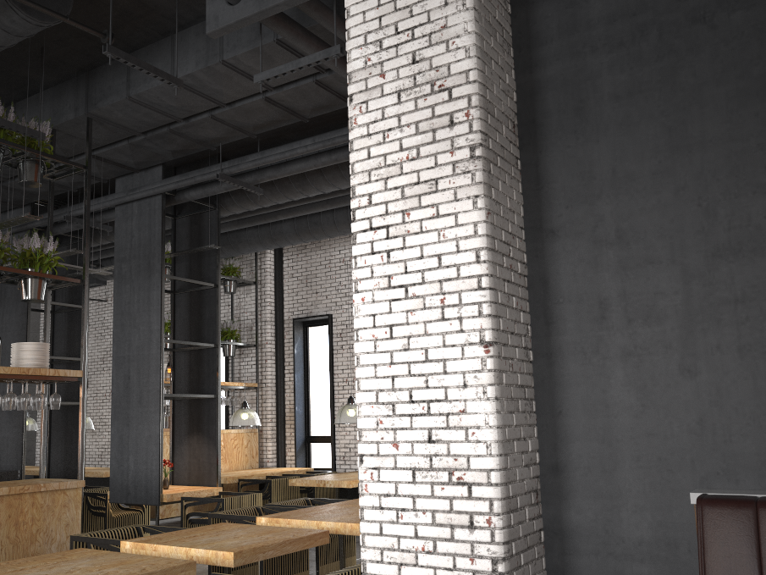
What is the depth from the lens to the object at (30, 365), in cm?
687.1
